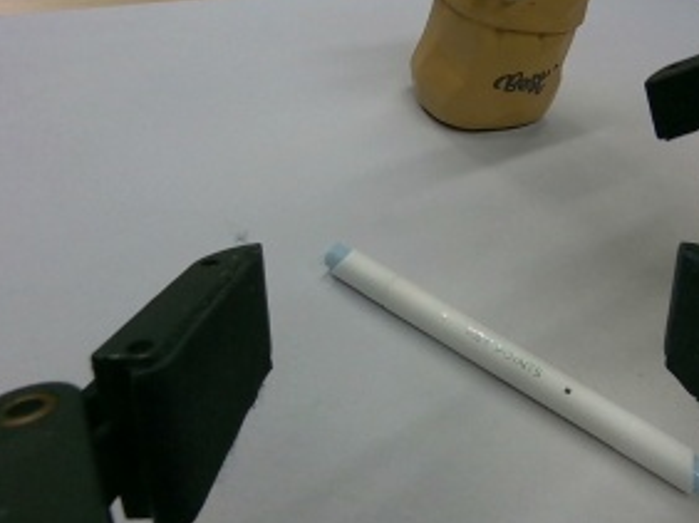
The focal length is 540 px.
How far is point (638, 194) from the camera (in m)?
0.283
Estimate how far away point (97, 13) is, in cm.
33.0
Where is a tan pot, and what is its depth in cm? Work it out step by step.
Position in the image: (494, 43)
Edge pixels: (430, 17), (564, 60)
Size in the image = √((564 - 430)² + (60 - 17)²) = 141 px
Physical size ≈ 7.5 cm
Depth = focal length × physical size / size in the image = 540 × 7.5 / 141 = 28.7 cm
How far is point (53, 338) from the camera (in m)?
0.168
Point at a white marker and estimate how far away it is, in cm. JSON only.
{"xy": [516, 365], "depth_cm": 17.9}
